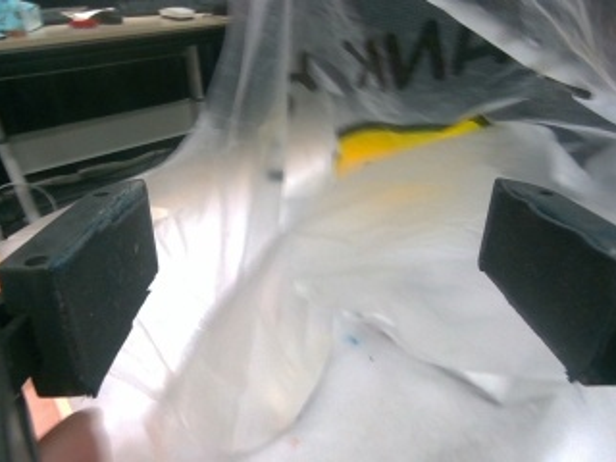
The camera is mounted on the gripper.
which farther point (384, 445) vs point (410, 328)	Point (410, 328).
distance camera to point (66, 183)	75.5 in.
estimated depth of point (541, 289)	3.5 in.
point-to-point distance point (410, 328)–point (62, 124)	65.5 in.
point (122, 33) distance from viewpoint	45.2 in.
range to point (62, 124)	61.6 in.
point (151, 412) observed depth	10.9 in.
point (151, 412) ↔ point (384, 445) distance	6.1 in.
